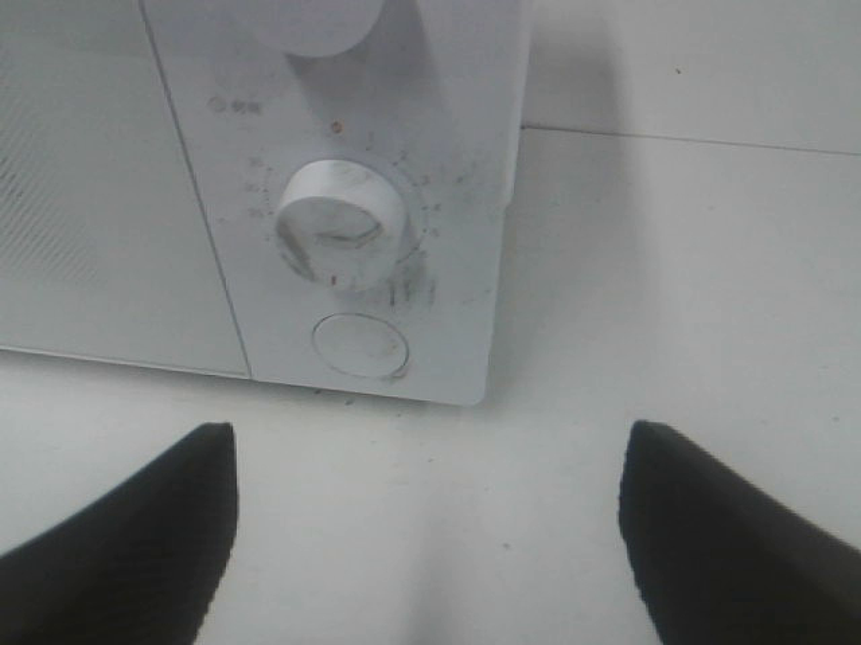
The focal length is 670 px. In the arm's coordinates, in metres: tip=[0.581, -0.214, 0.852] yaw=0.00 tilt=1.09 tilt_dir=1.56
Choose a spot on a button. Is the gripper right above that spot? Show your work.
Button: pixel (361, 343)
Where the gripper would land: below the picture
Offset right in the picture ≈ -0.021 m
Offset up in the picture ≈ 0.093 m
Picture right, in the arm's axes = (cos(yaw), sin(yaw)) = (cos(0.00), sin(0.00)) = (1.000, 0.000)
Picture up, in the arm's axes = (-sin(yaw), cos(yaw)) = (0.000, 1.000)
Move = offset right * picture right + offset up * picture up = -0.021 * (1.000, 0.000) + 0.093 * (0.000, 1.000) = (-0.021, 0.093) m
New position = tip + move = (0.581, -0.214) + (-0.021, 0.093) = (0.560, -0.121) m
Length of the move = sqrt((-0.021)^2 + 0.093^2) = 0.095 m
Lined up (within 0.02 m)? 0.095 >= 0.02, so no
